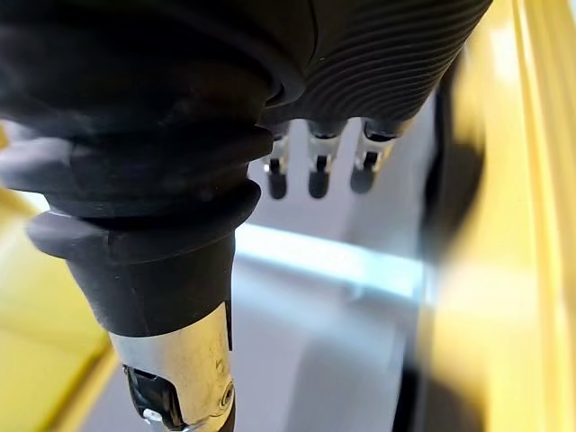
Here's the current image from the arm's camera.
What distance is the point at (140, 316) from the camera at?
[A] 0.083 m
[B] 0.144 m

A

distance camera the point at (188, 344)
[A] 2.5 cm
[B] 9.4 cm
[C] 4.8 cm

B

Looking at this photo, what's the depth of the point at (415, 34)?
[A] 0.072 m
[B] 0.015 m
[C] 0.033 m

A

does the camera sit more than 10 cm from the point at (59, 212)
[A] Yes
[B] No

B

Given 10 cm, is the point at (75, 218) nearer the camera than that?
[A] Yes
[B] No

A

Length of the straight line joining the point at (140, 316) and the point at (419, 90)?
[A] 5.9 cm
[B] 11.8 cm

B

